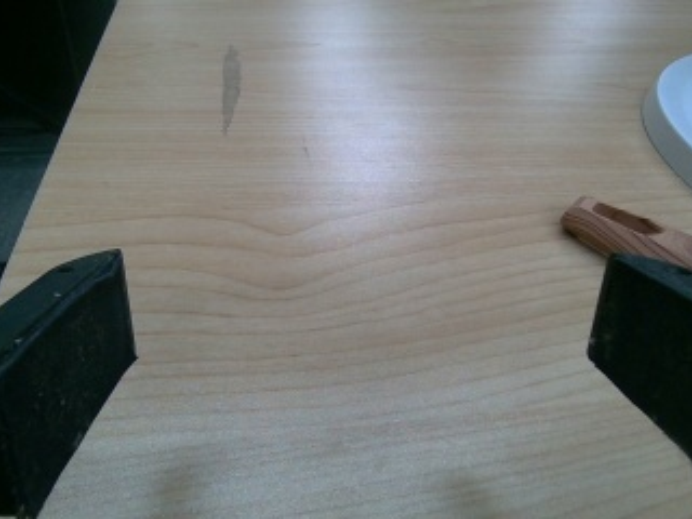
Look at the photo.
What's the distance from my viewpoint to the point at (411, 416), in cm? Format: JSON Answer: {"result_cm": 12.7}
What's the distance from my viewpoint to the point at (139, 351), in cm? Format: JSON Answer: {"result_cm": 13.0}
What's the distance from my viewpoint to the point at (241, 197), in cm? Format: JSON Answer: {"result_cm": 17.8}
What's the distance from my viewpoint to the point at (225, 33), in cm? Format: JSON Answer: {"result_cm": 27.6}
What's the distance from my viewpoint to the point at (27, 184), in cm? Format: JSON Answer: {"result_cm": 108.5}
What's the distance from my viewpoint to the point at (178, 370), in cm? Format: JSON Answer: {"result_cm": 12.8}
